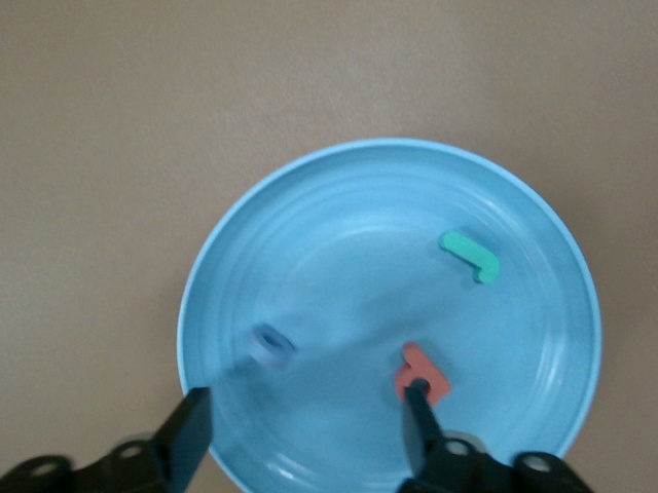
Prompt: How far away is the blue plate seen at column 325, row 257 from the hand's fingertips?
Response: approx. 7.0 centimetres

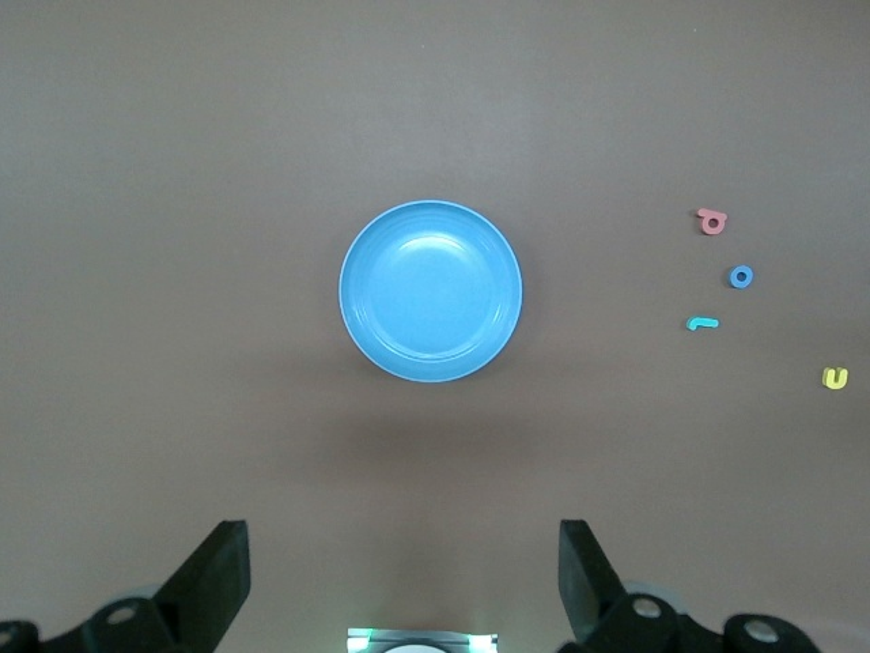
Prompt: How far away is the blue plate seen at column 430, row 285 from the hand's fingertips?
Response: approx. 43.7 centimetres

